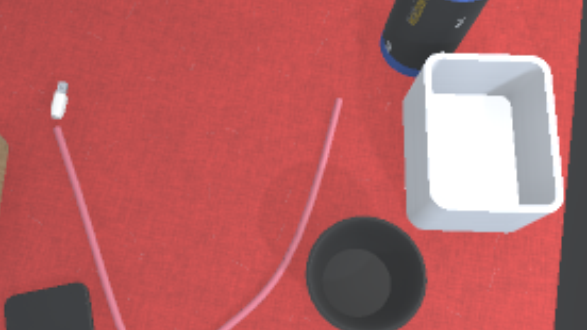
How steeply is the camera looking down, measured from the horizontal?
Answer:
71 degrees
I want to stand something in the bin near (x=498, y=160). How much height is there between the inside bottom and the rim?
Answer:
0.064 meters
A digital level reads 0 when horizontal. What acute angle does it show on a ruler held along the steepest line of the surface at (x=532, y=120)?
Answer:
90 degrees
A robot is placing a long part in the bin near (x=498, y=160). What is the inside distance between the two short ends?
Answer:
0.124 meters
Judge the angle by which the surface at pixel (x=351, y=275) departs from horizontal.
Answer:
0 degrees
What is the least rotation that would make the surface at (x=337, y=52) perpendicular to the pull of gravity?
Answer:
0 degrees
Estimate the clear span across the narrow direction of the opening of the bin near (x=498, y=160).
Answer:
0.093 meters
